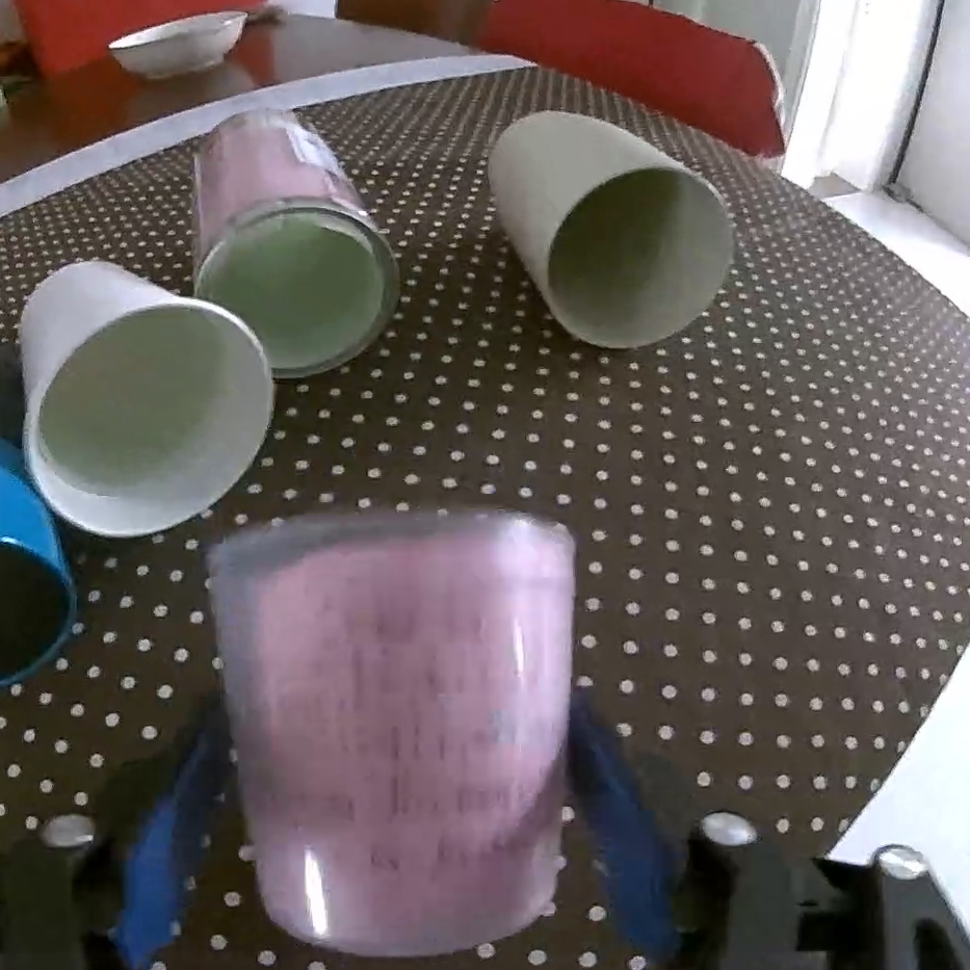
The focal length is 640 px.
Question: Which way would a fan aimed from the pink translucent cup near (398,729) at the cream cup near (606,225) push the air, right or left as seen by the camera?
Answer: Right.

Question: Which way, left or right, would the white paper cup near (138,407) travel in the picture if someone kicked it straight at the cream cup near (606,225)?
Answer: Right.

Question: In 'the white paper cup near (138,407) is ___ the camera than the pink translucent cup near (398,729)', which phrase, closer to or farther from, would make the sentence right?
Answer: Farther from.

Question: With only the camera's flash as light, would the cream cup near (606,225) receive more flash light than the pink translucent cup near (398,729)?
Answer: No.

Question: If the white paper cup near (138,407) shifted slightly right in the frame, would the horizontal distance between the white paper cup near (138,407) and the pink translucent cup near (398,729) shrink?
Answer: Yes.

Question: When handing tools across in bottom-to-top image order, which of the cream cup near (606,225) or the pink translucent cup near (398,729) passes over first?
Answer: The pink translucent cup.

